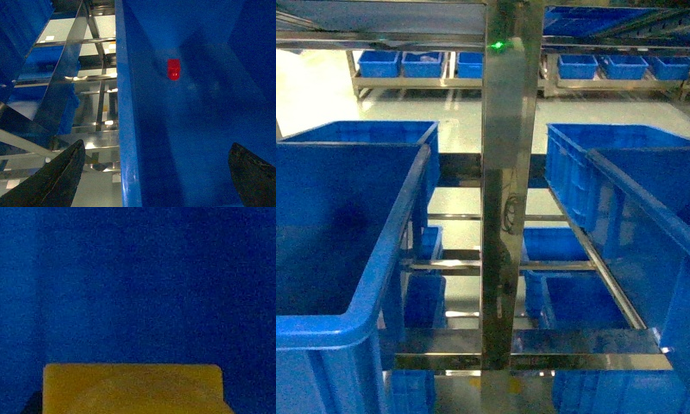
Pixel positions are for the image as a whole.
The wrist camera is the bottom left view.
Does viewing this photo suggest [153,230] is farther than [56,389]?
Yes

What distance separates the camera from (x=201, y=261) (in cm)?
33.0

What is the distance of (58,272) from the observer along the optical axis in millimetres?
312

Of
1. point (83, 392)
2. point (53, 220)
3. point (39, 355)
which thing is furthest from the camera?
point (53, 220)

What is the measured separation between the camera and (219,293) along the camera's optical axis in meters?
0.318

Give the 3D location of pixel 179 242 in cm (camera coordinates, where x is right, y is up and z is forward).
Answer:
(3.0, 5.2, 33.6)

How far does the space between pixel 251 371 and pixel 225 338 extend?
0.027m

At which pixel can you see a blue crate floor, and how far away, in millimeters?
(126, 251), 327 millimeters

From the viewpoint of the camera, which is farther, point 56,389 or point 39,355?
point 39,355

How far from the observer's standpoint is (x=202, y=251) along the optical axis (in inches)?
13.17

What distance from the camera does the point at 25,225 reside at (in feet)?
1.079

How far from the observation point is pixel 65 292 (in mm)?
304

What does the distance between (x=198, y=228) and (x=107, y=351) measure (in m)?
0.128

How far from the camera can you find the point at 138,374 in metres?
0.075

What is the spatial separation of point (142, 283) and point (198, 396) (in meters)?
0.246

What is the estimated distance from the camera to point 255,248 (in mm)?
341

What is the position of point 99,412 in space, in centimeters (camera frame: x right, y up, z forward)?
(-0.6, -1.6, 6.6)

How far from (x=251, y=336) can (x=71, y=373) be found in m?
0.246
